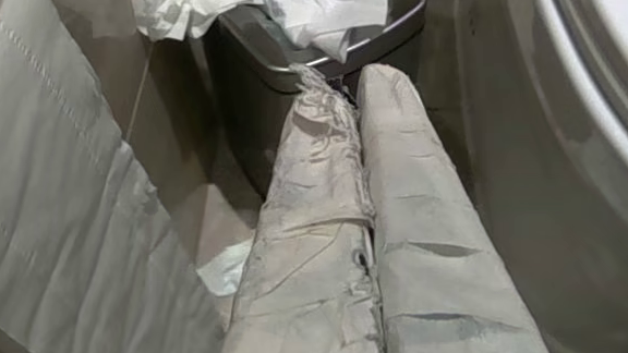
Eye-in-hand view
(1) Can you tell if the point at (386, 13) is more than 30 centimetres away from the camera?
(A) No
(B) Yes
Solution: B
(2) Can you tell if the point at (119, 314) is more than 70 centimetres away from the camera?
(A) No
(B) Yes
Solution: A
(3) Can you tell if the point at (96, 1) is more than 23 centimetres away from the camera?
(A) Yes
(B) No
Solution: A
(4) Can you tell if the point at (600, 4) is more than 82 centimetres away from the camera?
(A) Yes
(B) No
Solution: B
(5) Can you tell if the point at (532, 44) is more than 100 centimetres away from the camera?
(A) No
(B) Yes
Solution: A
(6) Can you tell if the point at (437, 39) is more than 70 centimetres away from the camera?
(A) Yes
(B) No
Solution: A
